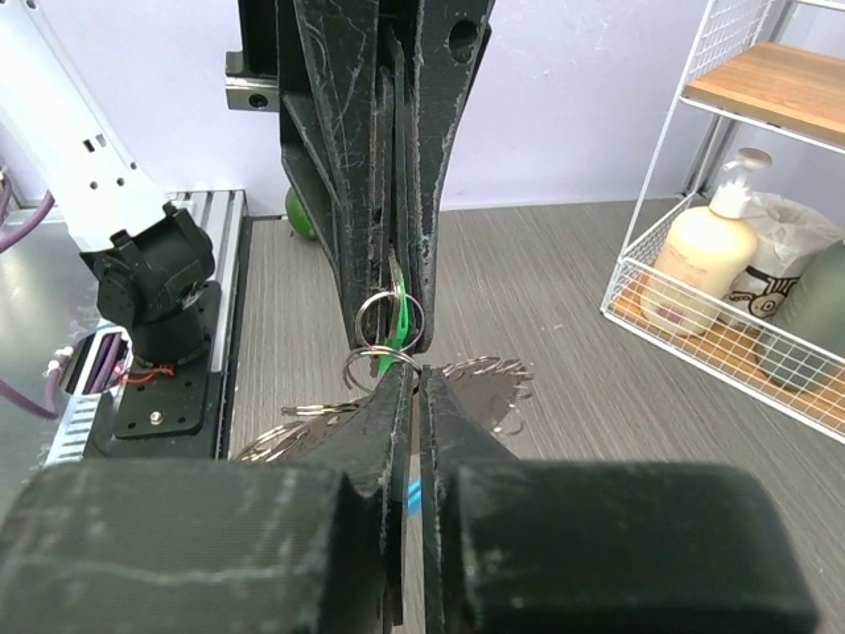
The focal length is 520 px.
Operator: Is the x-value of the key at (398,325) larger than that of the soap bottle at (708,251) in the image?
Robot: no
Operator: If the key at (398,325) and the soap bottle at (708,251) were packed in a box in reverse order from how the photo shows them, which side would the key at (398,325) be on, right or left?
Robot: right
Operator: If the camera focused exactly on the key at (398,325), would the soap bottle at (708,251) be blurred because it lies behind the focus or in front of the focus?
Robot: behind the focus
